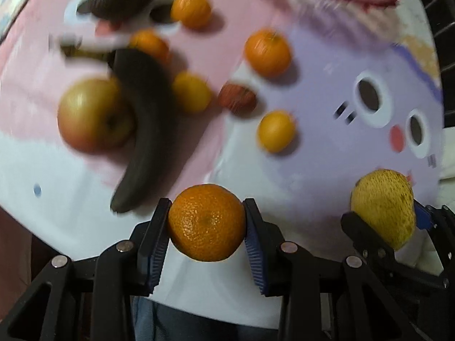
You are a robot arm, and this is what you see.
**If this shot were printed on clear film and looked at from the front, would the mandarin at 206,222 appear on the left or right of the apple?**
right

**If the image were flipped vertically, which would be further left, the blackened banana or the small red fruit at 237,98?**
the blackened banana

**Treating the image as a 2D array with row 0 at the bottom, is the mandarin at 206,222 in a higher-numbered row than the apple?**
no

**If this image loads line by line from the top down, which of the mandarin at 206,222 or the blackened banana appears on screen first?**
the blackened banana

**Of the blackened banana and the small red fruit at 237,98, how many sit further left in the photo than the small red fruit at 237,98: none or one?**
one

**Which direction, right or left as seen by the camera, moves the mandarin at 206,222 horizontally farther from the apple?**
right

